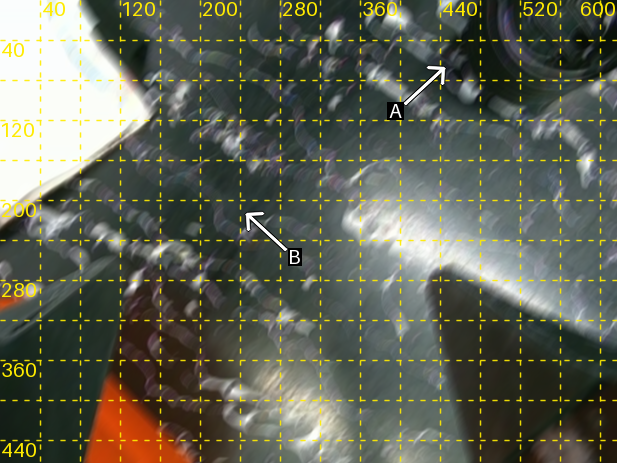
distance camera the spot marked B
39.7 cm
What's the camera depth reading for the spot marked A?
39.6 cm
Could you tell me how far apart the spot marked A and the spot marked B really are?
18.3 cm
